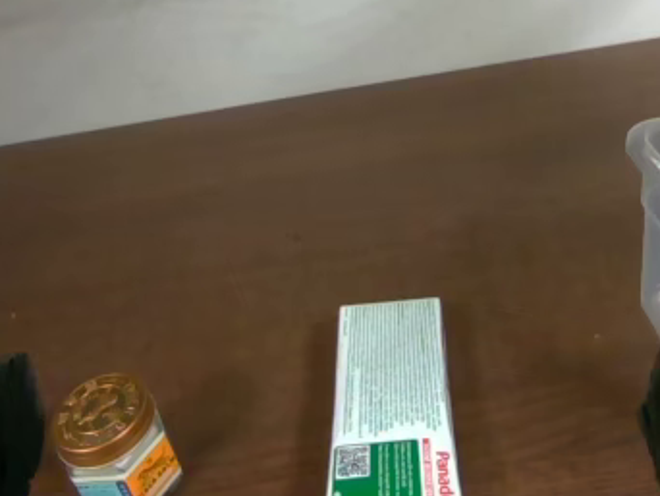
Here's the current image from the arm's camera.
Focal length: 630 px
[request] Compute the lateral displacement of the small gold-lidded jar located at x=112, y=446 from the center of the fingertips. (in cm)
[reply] Close to 9.0 centimetres to the left.
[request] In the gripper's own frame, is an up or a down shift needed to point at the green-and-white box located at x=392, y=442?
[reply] You'd move down.
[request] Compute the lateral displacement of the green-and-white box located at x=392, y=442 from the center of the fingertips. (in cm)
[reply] Close to 1.8 centimetres to the right.
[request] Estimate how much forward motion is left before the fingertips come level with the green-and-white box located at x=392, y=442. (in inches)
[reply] Around 4.0 inches forward.
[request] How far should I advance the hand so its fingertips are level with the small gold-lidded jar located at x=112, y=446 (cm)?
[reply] Something like 9.5 centimetres.
